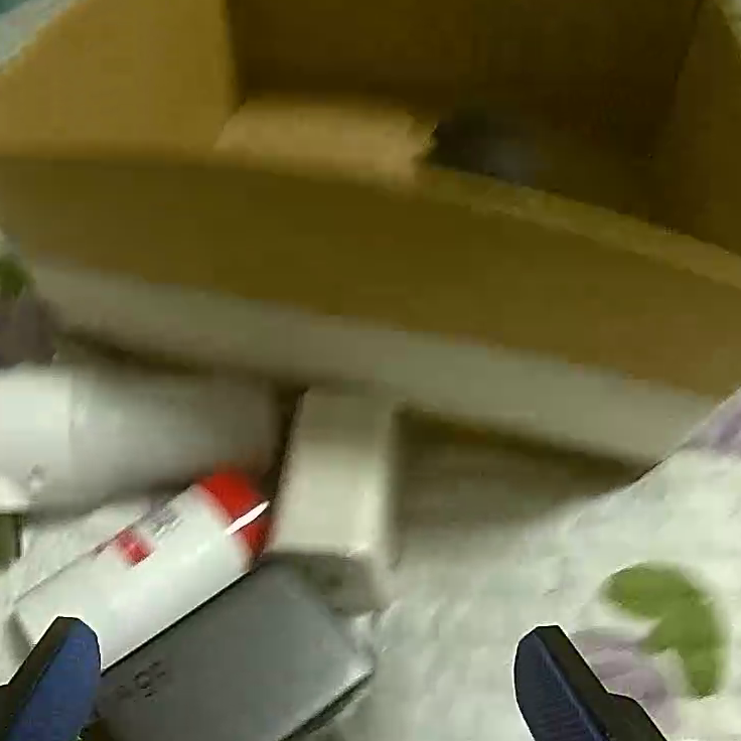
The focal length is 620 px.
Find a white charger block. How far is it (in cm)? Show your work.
Pixel: (335, 494)
Edges: (275, 498), (393, 502)
Apparent size = √((393 - 275)² + (502 - 498)²) = 118 px
Actual size ≈ 3.1 cm
Distance from the camera = focal length · actual size / apparent size = 620 · 3.1 / 118 = 16.3 cm
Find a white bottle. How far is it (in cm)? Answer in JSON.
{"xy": [195, 545], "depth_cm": 16.3}
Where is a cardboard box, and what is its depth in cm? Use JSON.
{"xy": [200, 153], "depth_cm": 11.3}
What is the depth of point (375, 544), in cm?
15.4
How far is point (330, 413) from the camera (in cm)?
17.3
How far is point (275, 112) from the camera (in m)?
0.269
